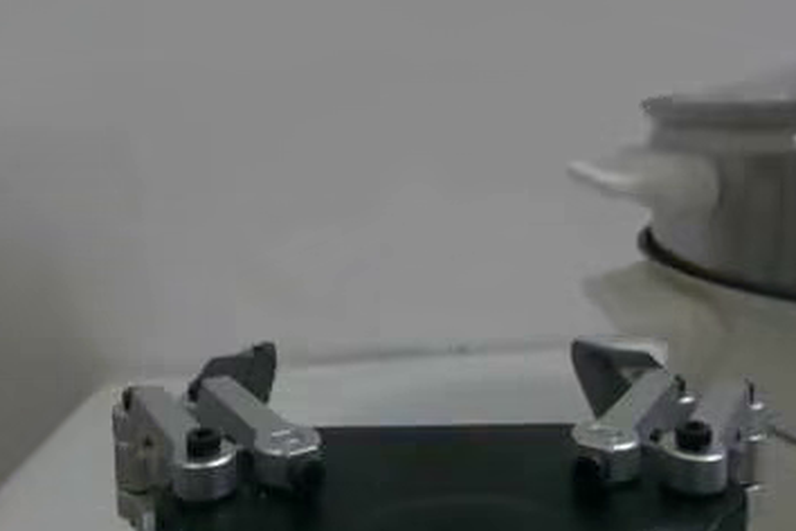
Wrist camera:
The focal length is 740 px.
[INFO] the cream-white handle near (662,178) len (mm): 64
